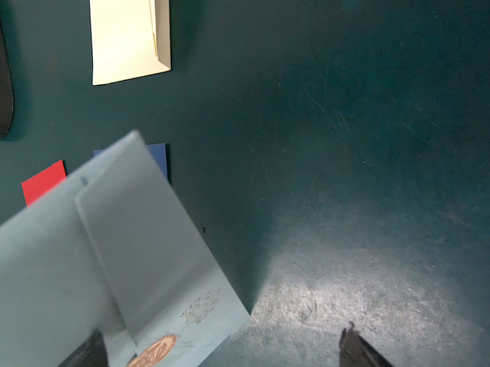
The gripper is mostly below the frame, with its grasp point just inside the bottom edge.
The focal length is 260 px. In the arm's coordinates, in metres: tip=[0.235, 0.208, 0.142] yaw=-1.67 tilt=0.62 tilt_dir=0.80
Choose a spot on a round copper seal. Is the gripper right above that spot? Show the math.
Round copper seal: at (158, 350)
Going straight down, the gripper lands at: (299, 255)
Offset right in the image ≈ -0.048 m
Offset up in the image ≈ -0.028 m
Image right, in the arm's axes = (cos(yaw), sin(yaw)) = (cos(-1.67), sin(-1.67)) = (-0.099, -0.995)
Image up, in the arm's axes = (-sin(yaw), cos(yaw)) = (0.995, -0.099)
Move = offset right × image right + offset up × image up = -0.048 × (-0.099, -0.995) + (-0.028) × (0.995, -0.099) = (-0.023, 0.051) m
Target = tip + move = (0.235, 0.208) + (-0.023, 0.051) = (0.212, 0.259) m
Distance to move = √((-0.023)² + 0.051²) = 0.056 m
Lined up (within 0.02 m)? 0.056 ≥ 0.02, so no
